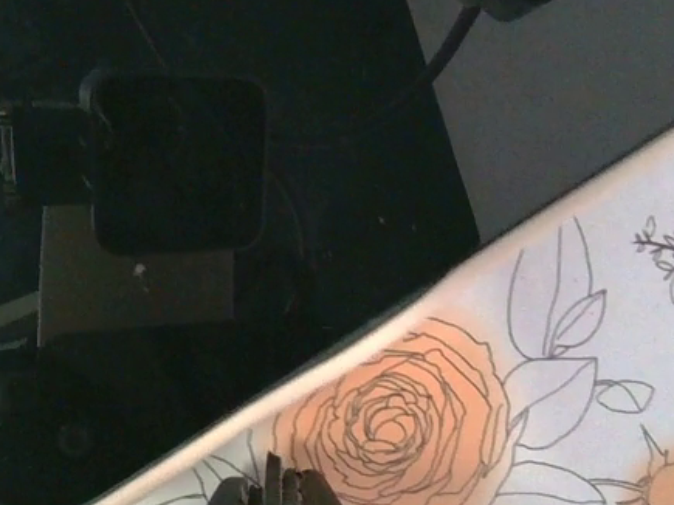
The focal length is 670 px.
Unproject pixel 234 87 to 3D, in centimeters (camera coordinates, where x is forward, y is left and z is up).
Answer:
(8.4, 1.3, 2.1)

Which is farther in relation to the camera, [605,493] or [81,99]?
[605,493]

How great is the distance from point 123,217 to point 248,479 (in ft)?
0.129

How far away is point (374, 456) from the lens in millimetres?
102

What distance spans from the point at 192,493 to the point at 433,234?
5.1cm

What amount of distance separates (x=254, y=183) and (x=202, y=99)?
0.040 feet

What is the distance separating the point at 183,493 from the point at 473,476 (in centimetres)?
4.6

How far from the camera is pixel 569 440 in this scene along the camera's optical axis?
11.1 centimetres

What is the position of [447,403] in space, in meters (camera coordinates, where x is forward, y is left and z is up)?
(0.104, -0.017, -0.023)

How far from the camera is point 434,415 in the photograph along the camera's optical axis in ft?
0.341

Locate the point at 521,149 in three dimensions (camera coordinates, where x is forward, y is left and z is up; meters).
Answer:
(0.098, -0.026, 0.014)

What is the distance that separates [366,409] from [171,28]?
60 millimetres

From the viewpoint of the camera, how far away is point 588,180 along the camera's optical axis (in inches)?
4.05

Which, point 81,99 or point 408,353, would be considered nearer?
point 81,99

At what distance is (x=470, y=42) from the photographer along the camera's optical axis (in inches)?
3.64

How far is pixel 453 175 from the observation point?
9.5 cm

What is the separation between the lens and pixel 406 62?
0.296 feet

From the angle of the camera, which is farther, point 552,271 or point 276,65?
point 552,271

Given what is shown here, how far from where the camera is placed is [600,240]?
108 mm

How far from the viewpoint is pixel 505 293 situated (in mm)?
105
